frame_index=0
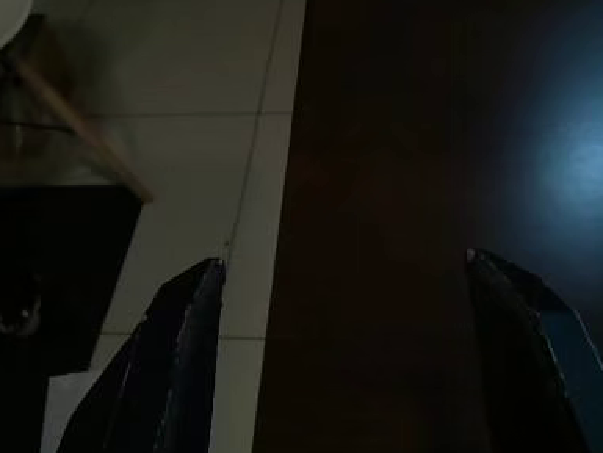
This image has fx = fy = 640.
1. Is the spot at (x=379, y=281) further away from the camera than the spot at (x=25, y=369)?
nope
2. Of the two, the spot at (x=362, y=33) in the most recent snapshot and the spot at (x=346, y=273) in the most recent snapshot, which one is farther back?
The spot at (x=362, y=33) in the most recent snapshot is further away.
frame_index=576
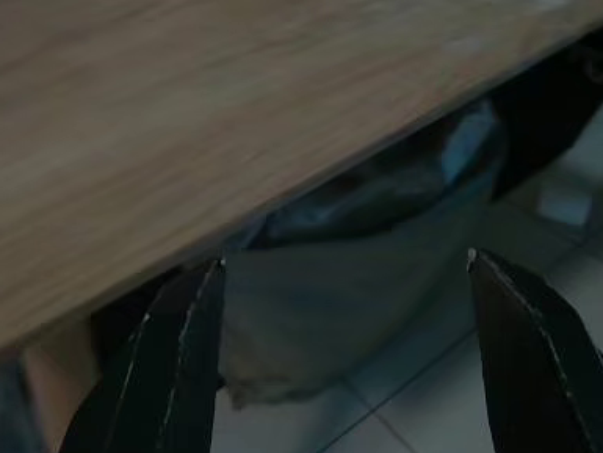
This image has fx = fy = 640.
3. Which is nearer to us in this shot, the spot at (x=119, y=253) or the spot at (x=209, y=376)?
The spot at (x=209, y=376), it seems.
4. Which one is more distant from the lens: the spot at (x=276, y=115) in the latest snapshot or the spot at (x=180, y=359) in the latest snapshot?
Farther: the spot at (x=276, y=115) in the latest snapshot
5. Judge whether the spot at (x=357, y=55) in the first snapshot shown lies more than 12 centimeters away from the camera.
yep
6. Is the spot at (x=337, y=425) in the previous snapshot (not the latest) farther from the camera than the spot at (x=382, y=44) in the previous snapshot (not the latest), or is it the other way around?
I think the spot at (x=382, y=44) in the previous snapshot (not the latest).
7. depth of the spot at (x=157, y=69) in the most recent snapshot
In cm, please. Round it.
Roughly 37 centimeters from the viewpoint.
